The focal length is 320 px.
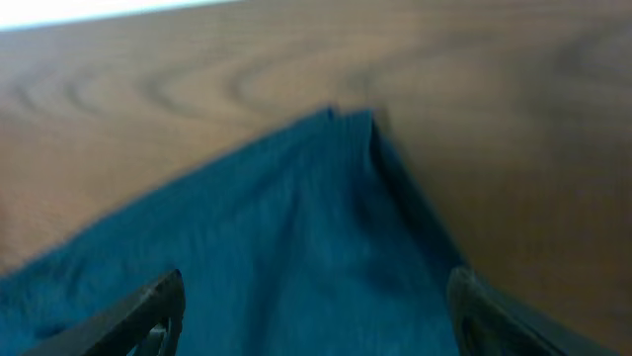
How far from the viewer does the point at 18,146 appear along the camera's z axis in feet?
1.09

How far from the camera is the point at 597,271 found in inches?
6.36

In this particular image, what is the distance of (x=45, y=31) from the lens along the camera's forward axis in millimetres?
393

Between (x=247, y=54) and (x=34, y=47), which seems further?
(x=34, y=47)

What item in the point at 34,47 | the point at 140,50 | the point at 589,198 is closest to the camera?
the point at 589,198

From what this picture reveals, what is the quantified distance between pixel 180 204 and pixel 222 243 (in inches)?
2.05

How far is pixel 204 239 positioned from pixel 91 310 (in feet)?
0.35

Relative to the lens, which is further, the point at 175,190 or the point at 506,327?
the point at 175,190

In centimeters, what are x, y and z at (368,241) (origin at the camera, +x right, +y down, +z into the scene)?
(3.5, 4.0, 19.9)

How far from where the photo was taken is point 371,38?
248mm

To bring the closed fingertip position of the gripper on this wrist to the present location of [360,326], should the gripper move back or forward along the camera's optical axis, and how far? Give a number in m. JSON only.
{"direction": "forward", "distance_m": 0.090}

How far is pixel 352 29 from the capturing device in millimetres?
256

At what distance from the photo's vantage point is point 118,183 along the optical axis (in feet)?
0.90

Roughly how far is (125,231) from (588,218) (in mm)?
310

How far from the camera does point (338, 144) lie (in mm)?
226

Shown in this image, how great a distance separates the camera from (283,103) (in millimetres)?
251

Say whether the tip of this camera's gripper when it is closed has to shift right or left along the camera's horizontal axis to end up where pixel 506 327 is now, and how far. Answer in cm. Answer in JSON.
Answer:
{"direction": "right", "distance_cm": 4.0}

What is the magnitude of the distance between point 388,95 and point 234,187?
131 mm

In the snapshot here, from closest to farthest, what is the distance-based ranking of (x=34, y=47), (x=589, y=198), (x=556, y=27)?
1. (x=589, y=198)
2. (x=556, y=27)
3. (x=34, y=47)

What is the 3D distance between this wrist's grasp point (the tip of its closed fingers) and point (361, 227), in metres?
0.11

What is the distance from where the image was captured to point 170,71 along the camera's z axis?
30.2 centimetres

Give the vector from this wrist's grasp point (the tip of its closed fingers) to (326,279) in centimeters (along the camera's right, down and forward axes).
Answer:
(0.8, 2.9, 10.4)

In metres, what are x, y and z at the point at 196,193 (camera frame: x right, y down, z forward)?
(-0.091, 0.013, 0.248)

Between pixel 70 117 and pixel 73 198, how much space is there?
3.71 inches

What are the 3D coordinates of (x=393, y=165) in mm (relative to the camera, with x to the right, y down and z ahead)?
(53, -7, 210)

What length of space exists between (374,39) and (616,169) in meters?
0.17

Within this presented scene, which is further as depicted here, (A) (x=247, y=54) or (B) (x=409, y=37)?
(A) (x=247, y=54)
